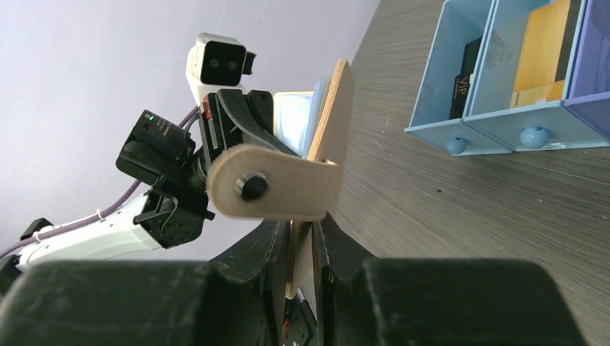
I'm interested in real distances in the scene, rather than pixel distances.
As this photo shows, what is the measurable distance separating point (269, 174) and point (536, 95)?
291mm

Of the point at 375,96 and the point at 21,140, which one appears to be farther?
the point at 21,140

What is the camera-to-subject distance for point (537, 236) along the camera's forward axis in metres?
0.259

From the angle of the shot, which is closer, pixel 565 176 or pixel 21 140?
pixel 565 176

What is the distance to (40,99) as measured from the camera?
0.616 meters

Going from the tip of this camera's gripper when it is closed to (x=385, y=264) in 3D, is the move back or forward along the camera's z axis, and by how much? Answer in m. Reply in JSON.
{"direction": "back", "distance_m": 0.115}

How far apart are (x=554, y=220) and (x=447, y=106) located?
0.163 metres

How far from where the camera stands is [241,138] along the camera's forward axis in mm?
269

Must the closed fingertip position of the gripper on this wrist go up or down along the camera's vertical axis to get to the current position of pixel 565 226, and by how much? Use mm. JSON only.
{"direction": "down", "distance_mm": 25}

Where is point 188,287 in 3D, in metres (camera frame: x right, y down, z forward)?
(-0.013, 0.012, 0.033)

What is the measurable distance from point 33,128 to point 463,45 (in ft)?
2.590

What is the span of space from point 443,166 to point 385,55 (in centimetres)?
30.3

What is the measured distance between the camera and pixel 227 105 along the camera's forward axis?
0.261 metres

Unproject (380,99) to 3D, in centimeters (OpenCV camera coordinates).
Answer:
(13.1, -13.1, 54.9)

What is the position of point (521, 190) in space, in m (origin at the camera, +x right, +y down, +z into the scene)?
(0.198, 0.015, 0.284)

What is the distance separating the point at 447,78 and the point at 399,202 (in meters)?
0.165

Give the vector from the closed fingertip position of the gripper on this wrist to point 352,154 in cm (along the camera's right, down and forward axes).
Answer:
(8.8, -5.2, 42.3)

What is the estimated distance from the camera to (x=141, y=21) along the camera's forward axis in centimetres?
62.9

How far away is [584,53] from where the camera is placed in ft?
0.682

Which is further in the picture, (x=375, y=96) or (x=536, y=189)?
(x=375, y=96)

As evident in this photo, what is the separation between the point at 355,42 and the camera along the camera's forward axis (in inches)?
28.88

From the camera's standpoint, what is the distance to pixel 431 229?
1.176 feet

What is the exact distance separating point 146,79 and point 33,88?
0.206 metres

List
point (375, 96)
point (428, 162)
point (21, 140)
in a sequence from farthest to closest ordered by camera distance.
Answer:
point (21, 140) → point (375, 96) → point (428, 162)

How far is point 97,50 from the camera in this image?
2.035 feet

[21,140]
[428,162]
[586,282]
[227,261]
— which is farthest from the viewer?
[21,140]

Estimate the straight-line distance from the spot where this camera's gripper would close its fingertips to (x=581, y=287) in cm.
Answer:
22.5
